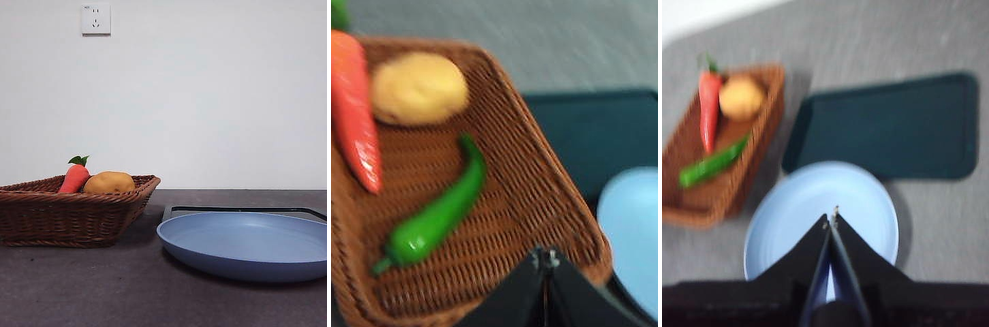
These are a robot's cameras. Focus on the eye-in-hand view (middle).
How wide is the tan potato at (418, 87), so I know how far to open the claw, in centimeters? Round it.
8 centimeters

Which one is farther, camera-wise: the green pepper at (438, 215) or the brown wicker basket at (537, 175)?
the brown wicker basket

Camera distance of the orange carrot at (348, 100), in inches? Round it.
15 inches

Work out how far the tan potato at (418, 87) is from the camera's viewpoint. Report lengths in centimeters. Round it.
42 centimeters

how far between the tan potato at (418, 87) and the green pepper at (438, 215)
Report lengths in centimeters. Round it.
12 centimeters

